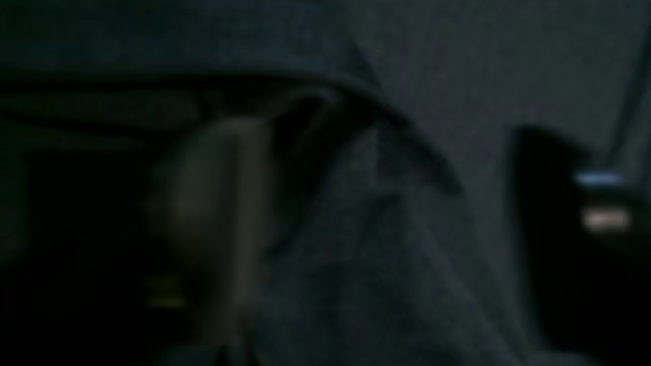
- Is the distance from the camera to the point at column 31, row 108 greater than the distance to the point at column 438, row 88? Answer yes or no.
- no
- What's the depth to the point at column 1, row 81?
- approx. 12.4 cm
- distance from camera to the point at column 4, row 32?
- approx. 12.2 cm
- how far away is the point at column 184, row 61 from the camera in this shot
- approx. 13.1 cm
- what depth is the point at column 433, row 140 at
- approx. 17.5 cm
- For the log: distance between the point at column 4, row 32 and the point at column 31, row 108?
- approx. 1.7 cm
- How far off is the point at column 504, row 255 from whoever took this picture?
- approx. 17.4 cm
